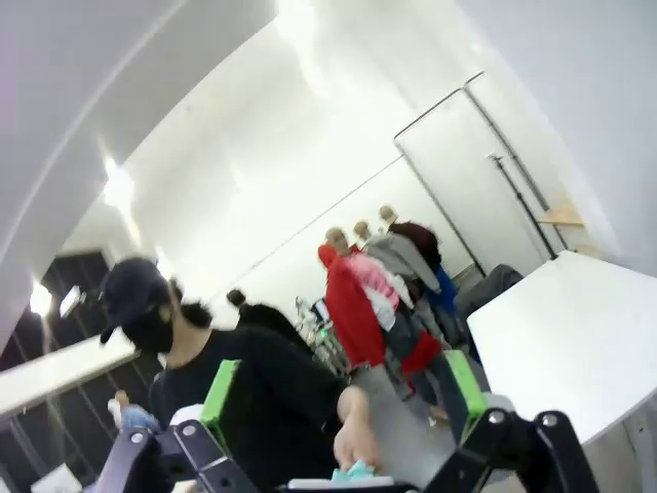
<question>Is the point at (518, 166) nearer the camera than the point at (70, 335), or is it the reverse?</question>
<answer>the point at (518, 166)</answer>
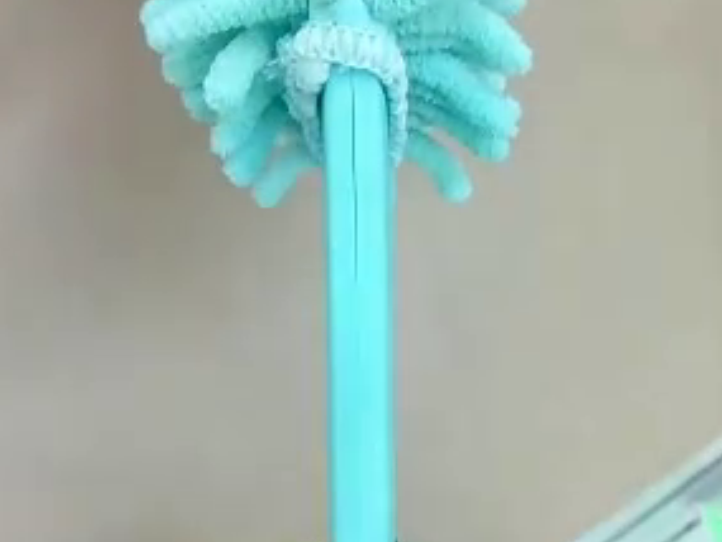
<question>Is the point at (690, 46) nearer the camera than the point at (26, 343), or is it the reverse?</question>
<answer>the point at (26, 343)</answer>
